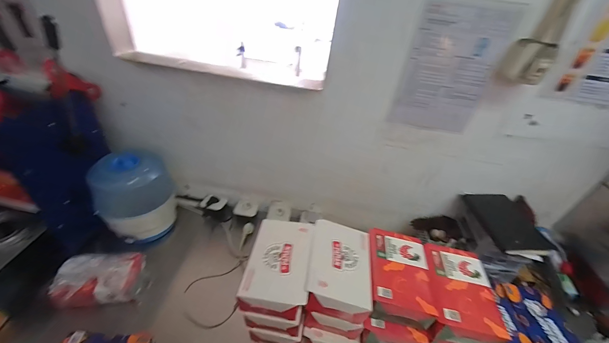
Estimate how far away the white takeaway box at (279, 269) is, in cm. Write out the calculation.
Edges: (287, 221), (269, 315)
Real span ≈ 19.4 cm
Span in pixels = √((287 - 269)² + (315 - 221)²) = 96 px
Focal length ≈ 260 px
Distance from the camera = focal length · real span / span in pixels = 260 · 19.4 / 96 = 52.5 cm
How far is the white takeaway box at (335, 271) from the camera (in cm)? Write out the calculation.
Edges: (339, 224), (339, 318)
Real span ≈ 19.5 cm
Span in pixels = 318 - 224 = 94 px
Distance from the camera = focal length · real span / span in pixels = 260 · 19.5 / 94 = 53.9 cm
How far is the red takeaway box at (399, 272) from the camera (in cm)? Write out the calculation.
Edges: (405, 235), (410, 324)
Real span ≈ 19.0 cm
Span in pixels = √((410 - 405)² + (324 - 235)²) = 89 px
Distance from the camera = focal length · real span / span in pixels = 260 · 19.0 / 89 = 55.5 cm
